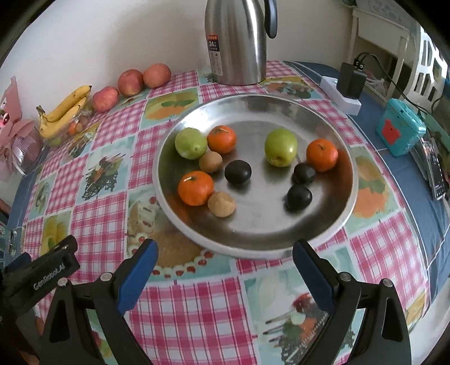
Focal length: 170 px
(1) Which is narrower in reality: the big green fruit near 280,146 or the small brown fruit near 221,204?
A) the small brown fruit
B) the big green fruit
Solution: A
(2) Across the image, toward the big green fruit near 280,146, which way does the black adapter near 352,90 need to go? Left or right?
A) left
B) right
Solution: A
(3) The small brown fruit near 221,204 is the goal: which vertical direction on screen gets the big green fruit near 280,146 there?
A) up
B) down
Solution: B
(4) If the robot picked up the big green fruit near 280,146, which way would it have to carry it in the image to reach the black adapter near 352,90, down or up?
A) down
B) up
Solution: B
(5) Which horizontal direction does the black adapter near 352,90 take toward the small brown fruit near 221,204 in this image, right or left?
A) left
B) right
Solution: A
